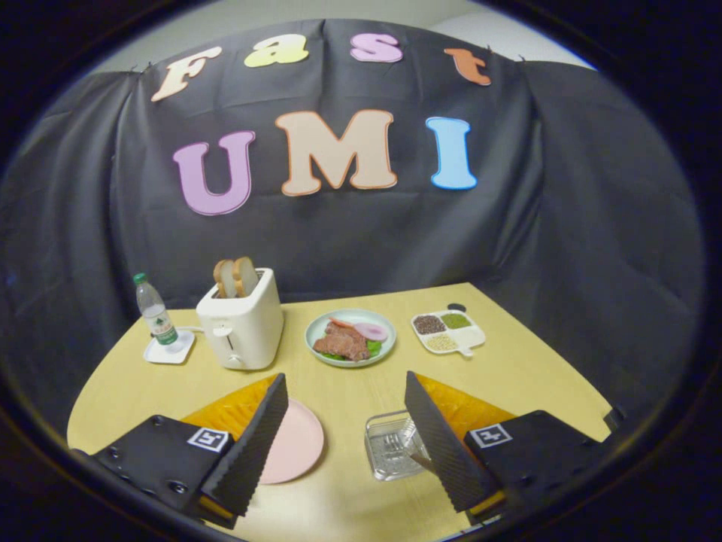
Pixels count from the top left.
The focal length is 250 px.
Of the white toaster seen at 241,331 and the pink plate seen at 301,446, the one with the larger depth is the white toaster.
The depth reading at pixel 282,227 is 72 centimeters.
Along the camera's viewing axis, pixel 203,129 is 54 centimeters out.
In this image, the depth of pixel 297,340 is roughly 55 centimeters.
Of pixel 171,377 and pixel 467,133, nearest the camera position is pixel 171,377.
